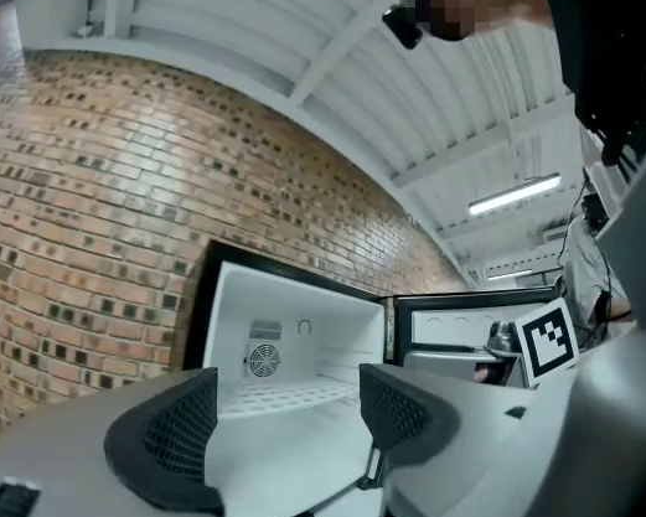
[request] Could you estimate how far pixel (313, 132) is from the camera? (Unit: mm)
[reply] Somewhere near 1353 mm.
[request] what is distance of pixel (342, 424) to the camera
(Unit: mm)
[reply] Estimated at 386 mm.
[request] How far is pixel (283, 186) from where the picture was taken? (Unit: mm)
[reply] I'd estimate 978 mm.
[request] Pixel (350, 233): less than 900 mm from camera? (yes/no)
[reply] No
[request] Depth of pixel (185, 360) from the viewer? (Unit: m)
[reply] It's about 0.145 m away.
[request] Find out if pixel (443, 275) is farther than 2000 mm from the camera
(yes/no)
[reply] Yes
